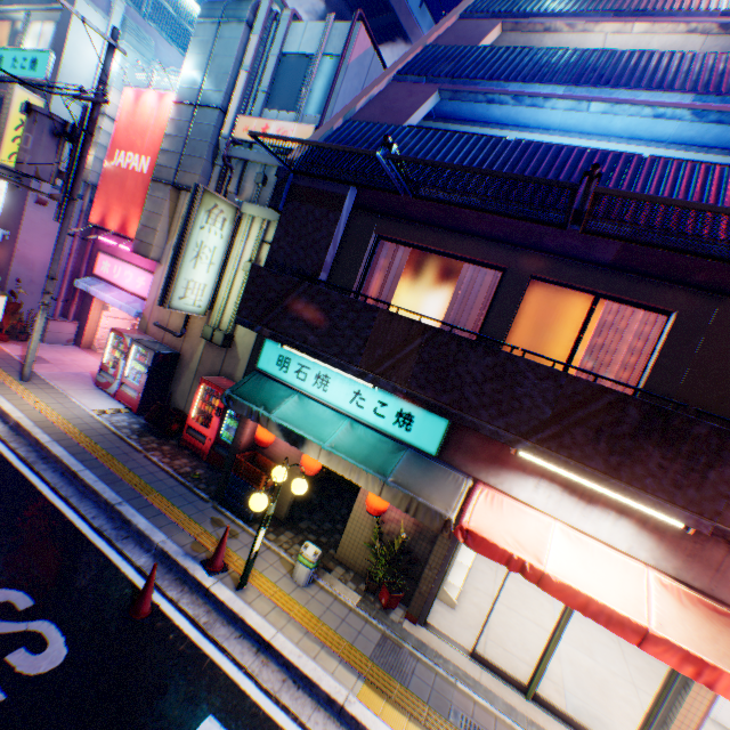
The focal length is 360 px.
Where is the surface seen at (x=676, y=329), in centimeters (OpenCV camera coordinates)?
(468, -54, 548)

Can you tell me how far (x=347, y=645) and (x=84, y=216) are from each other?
648 inches

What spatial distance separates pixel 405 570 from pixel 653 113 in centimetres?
947

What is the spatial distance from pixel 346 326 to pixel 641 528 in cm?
542

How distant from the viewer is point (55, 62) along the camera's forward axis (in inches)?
480

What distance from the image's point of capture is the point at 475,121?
341 inches

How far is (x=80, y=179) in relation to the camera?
1007 centimetres

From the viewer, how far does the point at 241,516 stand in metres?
8.35

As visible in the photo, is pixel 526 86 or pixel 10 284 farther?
pixel 10 284

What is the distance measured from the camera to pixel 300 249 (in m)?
6.80

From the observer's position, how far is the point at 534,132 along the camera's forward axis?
802 centimetres

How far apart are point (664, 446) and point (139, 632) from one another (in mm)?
7522

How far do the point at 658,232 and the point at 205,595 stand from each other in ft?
27.6

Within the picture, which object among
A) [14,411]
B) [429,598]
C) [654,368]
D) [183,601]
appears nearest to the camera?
[654,368]

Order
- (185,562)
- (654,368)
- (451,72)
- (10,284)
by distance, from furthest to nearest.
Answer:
(10,284) > (451,72) > (185,562) > (654,368)

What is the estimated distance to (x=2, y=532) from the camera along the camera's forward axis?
6043 millimetres

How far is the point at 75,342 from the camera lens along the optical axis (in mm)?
15266

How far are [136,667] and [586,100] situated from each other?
453 inches

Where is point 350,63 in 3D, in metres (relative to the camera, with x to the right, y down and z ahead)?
(-0.39, -8.16, 9.87)

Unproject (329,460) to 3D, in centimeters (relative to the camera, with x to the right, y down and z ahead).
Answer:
(-65, 173, 664)

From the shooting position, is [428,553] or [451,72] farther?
[451,72]

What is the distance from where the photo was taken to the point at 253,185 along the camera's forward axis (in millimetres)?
10914

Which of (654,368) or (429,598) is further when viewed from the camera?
(429,598)
